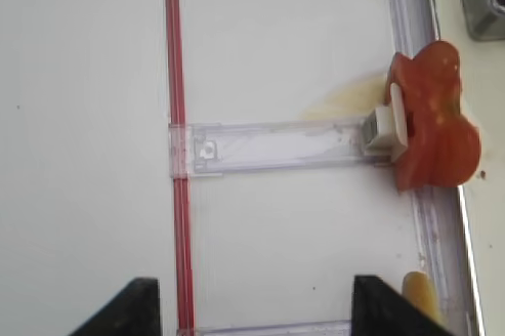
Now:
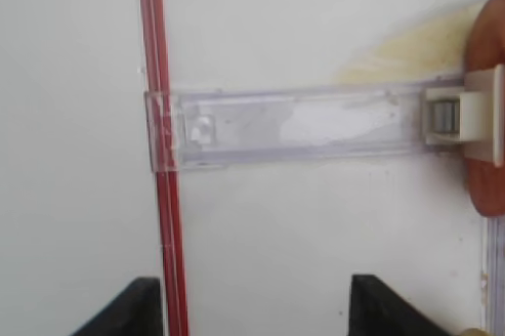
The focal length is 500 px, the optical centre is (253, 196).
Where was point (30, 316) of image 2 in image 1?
[68, 293]
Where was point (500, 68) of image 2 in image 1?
[396, 87]
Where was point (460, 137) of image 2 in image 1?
[378, 134]
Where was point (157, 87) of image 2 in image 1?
[177, 121]
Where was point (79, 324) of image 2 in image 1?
[107, 299]
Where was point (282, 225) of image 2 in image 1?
[265, 218]
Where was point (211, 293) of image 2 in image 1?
[212, 272]
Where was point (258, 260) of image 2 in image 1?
[248, 245]
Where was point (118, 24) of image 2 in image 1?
[154, 84]
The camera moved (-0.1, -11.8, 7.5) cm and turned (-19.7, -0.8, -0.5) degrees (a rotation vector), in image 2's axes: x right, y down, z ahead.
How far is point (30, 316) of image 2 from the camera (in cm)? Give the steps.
Match in image 1: (68, 293)
Lens distortion: small
Without the rotation = (68, 293) rotated by (19.7, 0.8, 0.5) degrees = (77, 118)
Parallax in y = 118 − 316 = -198 px
Pixels from centre = 118 − 196 = -78 px
Depth = (focal length × move down − pixels from centre × move ahead) / parallax = (500 × (-11.8) − (-78) × 7.5) / (-198) = (-5900 − (-585)) / (-198) = -5315 / (-198) = 26.8 cm
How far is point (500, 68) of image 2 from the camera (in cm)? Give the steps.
Match in image 1: (396, 87)
Lens distortion: small
Without the rotation = (396, 87) rotated by (19.7, 0.8, 0.5) degrees = (428, -116)
Parallax in y = -116 − 68 = -184 px
Pixels from centre = -116 − 196 = -312 px
Depth = (focal length × move down − pixels from centre × move ahead) / parallax = (500 × (-11.8) − (-312) × 7.5) / (-184) = (-5900 − (-2340)) / (-184) = -3560 / (-184) = 19.3 cm
